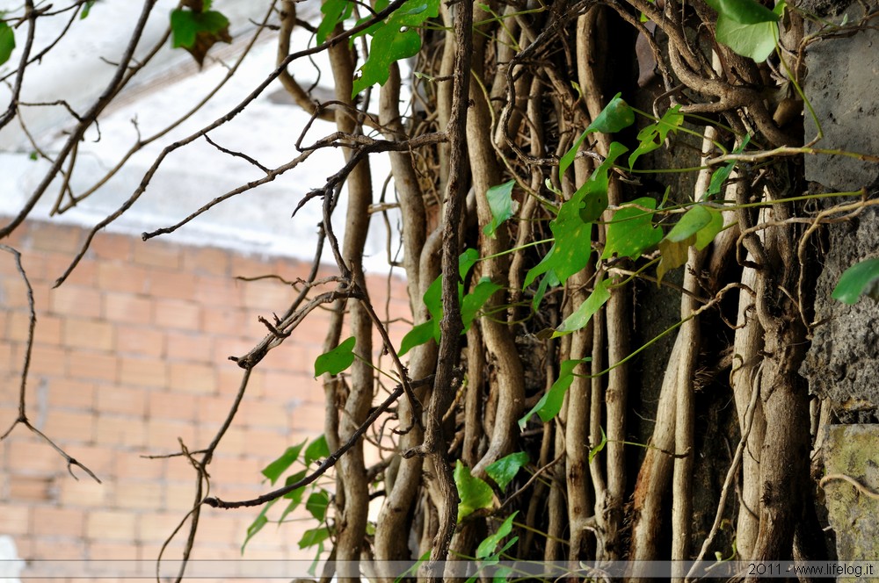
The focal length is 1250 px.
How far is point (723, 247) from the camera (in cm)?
84.4
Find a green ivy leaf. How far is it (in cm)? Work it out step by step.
Pixel: (603, 125)
Edge pixels: (558, 166), (628, 104)
Apparent size = sqrt((628 - 558)**2 + (166 - 104)**2) = 94 px
Physical size ~ 5.8 cm
Depth = focal length * physical size / apparent size = 1250 * 5.8 / 94 = 77.1 cm
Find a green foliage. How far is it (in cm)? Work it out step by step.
Pixel: (554, 393)
Edge pixels: (523, 428), (583, 358)
Apparent size = sqrt((583 - 523)**2 + (428 - 358)**2) = 92 px
Physical size ~ 6.2 cm
Depth = focal length * physical size / apparent size = 1250 * 6.2 / 92 = 84.2 cm
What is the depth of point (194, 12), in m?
1.087
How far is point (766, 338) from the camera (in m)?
0.804
